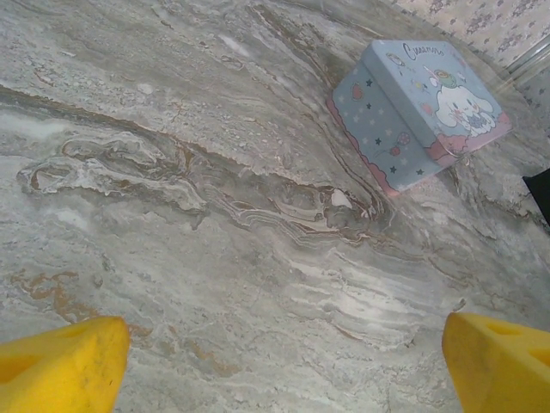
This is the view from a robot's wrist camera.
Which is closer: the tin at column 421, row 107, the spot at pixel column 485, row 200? The tin at column 421, row 107
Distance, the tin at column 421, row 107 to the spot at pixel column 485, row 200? 8.2 in
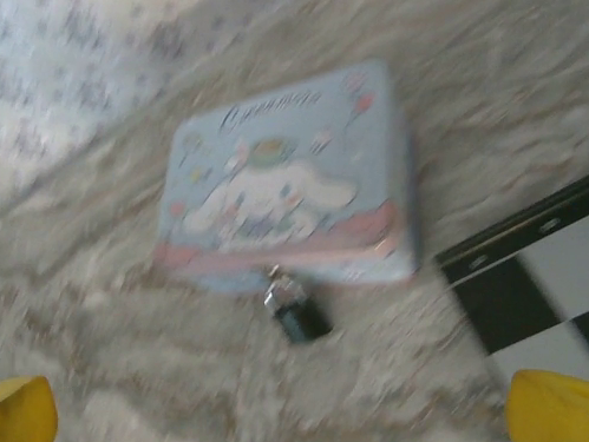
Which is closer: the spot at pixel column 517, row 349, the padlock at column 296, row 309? The spot at pixel column 517, row 349
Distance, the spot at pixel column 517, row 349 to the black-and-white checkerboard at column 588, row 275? 1.9 in
